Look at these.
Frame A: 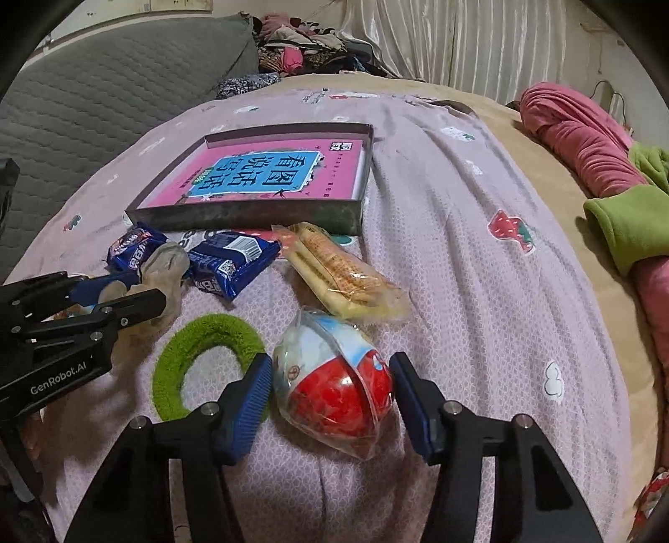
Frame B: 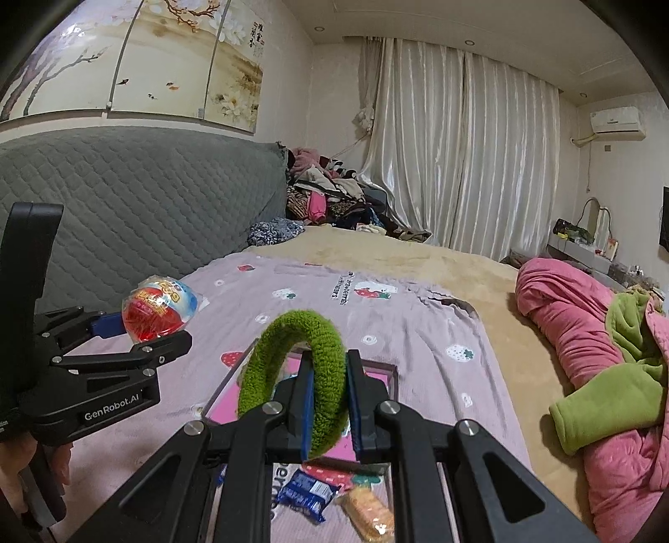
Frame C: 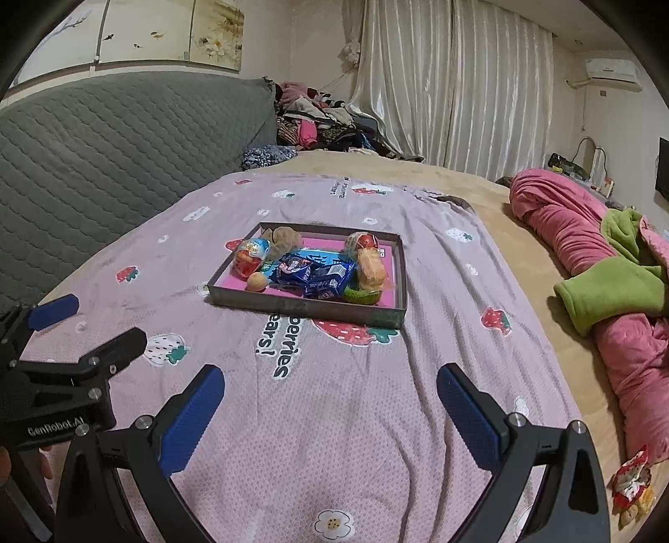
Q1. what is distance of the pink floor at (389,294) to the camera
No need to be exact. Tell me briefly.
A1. About 40 centimeters from the camera.

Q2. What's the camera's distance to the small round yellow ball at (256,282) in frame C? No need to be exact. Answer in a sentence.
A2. It's roughly 39 centimeters from the lens.

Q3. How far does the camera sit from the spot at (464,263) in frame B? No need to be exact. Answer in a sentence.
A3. The camera is 128 centimeters from the spot at (464,263) in frame B.

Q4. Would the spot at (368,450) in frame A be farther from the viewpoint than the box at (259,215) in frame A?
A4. No

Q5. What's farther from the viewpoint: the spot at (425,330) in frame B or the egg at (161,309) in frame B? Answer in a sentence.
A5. The spot at (425,330) in frame B sits farther back.

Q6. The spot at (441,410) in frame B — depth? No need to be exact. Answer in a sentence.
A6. It's roughly 41 centimeters from the lens.

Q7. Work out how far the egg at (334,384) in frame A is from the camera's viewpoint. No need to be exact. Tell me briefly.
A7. 9 centimeters, roughly.

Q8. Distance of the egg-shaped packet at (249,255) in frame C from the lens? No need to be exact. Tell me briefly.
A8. 41 centimeters or so.

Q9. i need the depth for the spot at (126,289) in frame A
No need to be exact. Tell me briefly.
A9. Approximately 13 centimeters.

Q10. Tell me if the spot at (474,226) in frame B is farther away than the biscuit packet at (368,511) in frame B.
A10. Yes

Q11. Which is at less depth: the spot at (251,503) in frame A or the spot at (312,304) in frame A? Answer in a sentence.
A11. The closer one is the spot at (251,503) in frame A.

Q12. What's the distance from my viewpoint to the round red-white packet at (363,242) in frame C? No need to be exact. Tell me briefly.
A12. Estimated at 44 centimeters.

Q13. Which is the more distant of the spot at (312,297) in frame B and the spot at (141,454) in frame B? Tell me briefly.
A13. Probably the spot at (312,297) in frame B.

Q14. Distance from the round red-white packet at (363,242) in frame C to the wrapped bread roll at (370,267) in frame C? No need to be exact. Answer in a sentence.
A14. That's roughly 8 centimeters.

